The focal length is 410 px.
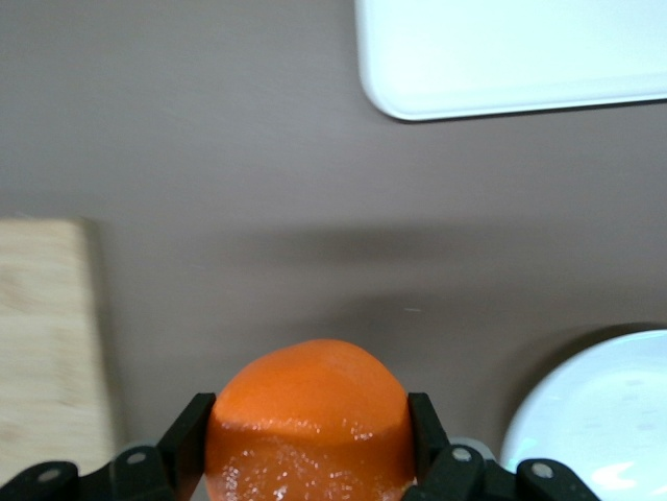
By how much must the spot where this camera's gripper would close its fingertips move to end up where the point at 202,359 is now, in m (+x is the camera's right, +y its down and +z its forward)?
(-0.101, 0.025, 0.171)

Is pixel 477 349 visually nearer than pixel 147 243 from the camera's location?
No

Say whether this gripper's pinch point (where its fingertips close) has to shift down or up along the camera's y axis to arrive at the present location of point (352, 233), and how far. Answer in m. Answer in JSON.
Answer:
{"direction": "up", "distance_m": 0.079}

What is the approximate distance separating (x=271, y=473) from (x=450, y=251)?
0.235m

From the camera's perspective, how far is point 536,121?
0.982 ft

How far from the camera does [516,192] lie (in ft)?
1.016

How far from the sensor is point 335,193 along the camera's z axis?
308 mm

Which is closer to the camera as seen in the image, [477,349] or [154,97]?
[154,97]

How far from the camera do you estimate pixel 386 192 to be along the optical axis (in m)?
0.309

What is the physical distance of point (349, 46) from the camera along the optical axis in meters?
0.287

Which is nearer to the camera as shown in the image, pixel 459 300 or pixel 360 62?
pixel 360 62

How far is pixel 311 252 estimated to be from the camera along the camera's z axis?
31.7 cm

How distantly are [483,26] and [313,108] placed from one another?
0.435 feet

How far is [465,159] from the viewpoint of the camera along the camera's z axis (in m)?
0.304

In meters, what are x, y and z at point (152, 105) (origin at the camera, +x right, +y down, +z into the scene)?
(-0.135, -0.109, 0.294)

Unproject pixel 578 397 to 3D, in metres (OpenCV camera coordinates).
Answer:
(0.205, 0.120, 0.339)

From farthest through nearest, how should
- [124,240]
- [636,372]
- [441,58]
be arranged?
[636,372] → [124,240] → [441,58]

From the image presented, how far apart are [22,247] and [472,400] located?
1.243 ft

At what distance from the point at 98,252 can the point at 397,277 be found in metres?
0.235

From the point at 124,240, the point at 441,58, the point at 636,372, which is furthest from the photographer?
the point at 636,372

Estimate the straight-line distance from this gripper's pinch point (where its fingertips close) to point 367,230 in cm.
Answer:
17.4

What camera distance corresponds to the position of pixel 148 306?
325 millimetres

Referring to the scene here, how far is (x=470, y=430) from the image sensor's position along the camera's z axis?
35.2cm

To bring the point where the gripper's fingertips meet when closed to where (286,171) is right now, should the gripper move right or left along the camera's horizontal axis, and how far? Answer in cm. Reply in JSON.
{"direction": "left", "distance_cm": 2.8}

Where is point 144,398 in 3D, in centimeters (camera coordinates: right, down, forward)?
(-16.4, 12.2, 34.1)

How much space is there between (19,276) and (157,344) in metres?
0.114

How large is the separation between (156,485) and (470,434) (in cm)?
32.3
